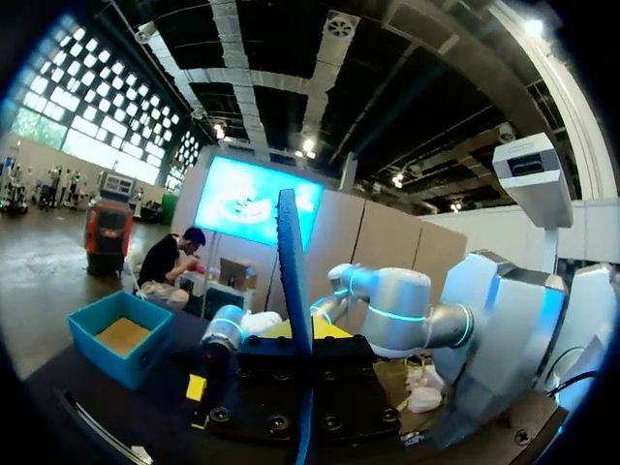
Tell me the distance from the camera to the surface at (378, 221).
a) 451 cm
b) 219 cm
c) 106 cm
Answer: b
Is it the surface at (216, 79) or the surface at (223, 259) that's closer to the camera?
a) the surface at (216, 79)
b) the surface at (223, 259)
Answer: b
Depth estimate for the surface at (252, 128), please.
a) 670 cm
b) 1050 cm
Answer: a
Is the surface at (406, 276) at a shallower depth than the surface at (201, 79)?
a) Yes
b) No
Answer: a
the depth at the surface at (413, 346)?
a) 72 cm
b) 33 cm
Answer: b
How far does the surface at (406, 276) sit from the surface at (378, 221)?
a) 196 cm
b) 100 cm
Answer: a
